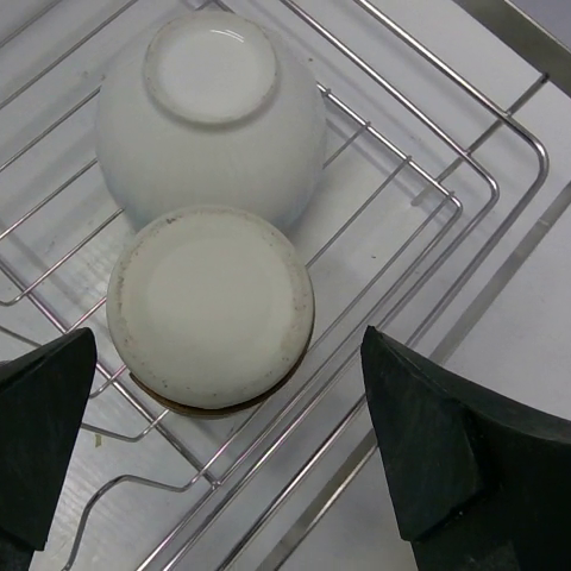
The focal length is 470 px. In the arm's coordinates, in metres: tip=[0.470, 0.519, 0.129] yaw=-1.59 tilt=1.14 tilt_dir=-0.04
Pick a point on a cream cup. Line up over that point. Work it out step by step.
Cream cup: at (209, 303)
Where the gripper would land: (225, 341)
Error right in the image ≈ -0.005 m
Error up in the image ≈ 0.010 m
Image right, in the arm's axes = (cos(yaw), sin(yaw)) = (cos(-1.59), sin(-1.59)) = (-0.019, -1.000)
Image up, in the arm's axes = (-sin(yaw), cos(yaw)) = (1.000, -0.019)
Move = error right · image right + error up · image up = -0.005 · (-0.019, -1.000) + 0.010 · (1.000, -0.019) = (0.010, 0.005) m
Target = tip + move = (0.470, 0.519) + (0.010, 0.005) = (0.480, 0.524) m
Distance to move = √(0.010² + 0.005²) = 0.011 m
Lined up already (within 0.02 m)? 0.011 < 0.02, so yes
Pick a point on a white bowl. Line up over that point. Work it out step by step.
White bowl: at (209, 119)
Where the gripper would land: (225, 341)
Error right in the image ≈ -0.008 m
Error up in the image ≈ 0.088 m
Image right, in the arm's axes = (cos(yaw), sin(yaw)) = (cos(-1.59), sin(-1.59)) = (-0.019, -1.000)
Image up, in the arm's axes = (-sin(yaw), cos(yaw)) = (1.000, -0.019)
Move = error right · image right + error up · image up = -0.008 · (-0.019, -1.000) + 0.088 · (1.000, -0.019) = (0.088, 0.006) m
Target = tip + move = (0.470, 0.519) + (0.088, 0.006) = (0.558, 0.525) m
Distance to move = √(0.088² + 0.006²) = 0.088 m
Lined up already (within 0.02 m)? 0.088 ≥ 0.02, so no
